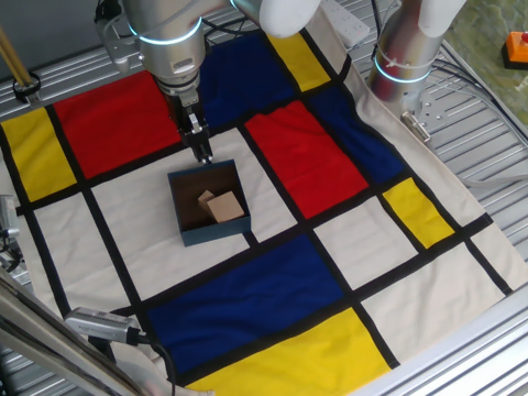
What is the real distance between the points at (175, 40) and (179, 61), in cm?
3.7
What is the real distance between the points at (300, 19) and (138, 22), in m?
0.211
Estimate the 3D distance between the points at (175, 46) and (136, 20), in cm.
6.3
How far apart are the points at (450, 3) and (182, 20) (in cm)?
50.7
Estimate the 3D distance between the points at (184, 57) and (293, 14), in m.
0.175
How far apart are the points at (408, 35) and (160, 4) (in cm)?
53.8
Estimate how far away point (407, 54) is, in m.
1.014
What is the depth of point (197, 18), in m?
0.690
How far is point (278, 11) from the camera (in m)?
0.617
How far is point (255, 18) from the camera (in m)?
0.640
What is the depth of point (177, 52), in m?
0.703
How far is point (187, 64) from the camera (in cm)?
73.1
